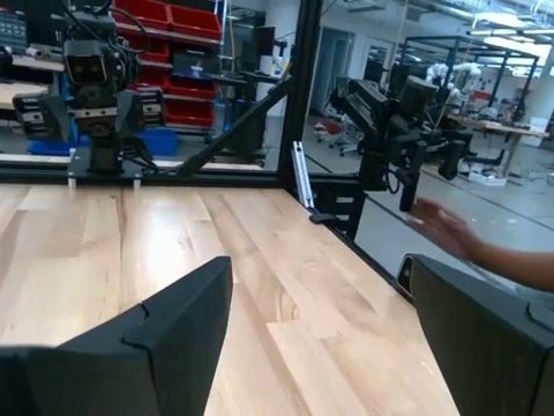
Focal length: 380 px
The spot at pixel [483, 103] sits 492.6 cm from the camera.
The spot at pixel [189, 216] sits 63.3 cm from the camera.
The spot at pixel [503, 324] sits 6.6 cm from the camera.
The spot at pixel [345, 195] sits 91.4 cm from the camera.
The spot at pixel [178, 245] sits 53.0 cm from the camera.
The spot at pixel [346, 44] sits 508.4 cm from the camera.
